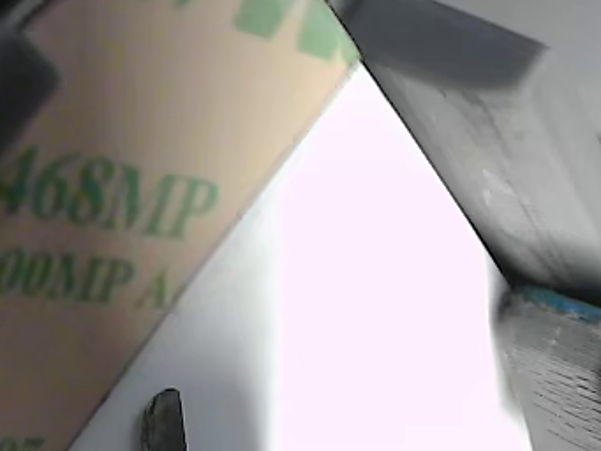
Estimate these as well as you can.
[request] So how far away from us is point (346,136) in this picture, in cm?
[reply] Roughly 11.5 cm from the viewpoint.
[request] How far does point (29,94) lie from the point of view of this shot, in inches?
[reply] About 2.7 in.
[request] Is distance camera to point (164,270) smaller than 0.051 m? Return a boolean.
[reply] false
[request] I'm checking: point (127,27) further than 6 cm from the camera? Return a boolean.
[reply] true
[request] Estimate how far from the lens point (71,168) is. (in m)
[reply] 0.091 m or so.
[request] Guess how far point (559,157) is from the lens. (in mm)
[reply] Point (559,157) sits about 113 mm away.
